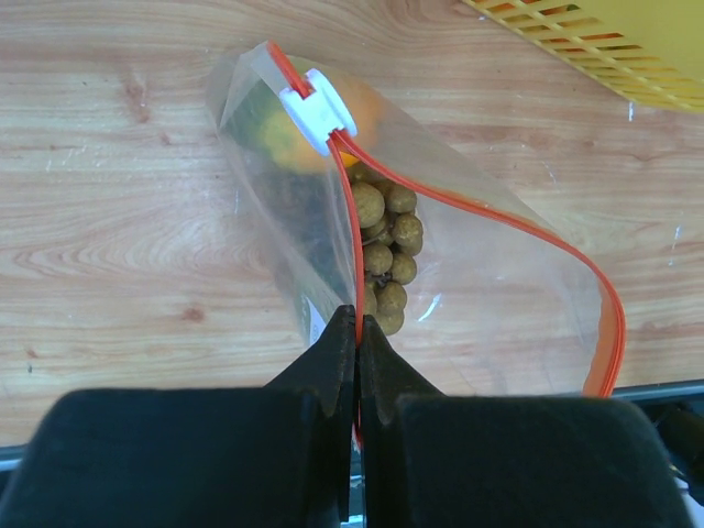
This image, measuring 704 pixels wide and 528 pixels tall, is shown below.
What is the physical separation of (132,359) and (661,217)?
1.665 ft

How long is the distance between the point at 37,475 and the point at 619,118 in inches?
17.72

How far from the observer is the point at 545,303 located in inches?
16.62

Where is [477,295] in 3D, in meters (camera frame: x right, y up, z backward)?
(0.112, -0.026, -0.405)

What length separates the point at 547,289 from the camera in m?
0.417

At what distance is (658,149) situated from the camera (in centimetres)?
39.0

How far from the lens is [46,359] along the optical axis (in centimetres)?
35.0

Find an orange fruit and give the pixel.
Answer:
[369,110]

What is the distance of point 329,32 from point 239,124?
0.094 metres

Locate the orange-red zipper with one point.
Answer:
(356, 241)

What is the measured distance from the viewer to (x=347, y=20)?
1.017 ft

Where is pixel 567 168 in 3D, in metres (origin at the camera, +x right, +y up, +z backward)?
(0.185, 0.088, -0.380)

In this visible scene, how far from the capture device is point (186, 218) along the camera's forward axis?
0.335m

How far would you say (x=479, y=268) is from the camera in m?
0.396

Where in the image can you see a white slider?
(318, 110)

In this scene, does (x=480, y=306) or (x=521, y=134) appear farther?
(x=480, y=306)

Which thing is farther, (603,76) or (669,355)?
(669,355)

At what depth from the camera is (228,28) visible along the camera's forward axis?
0.979 feet

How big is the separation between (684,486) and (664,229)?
10.47 inches

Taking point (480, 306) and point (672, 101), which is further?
point (480, 306)
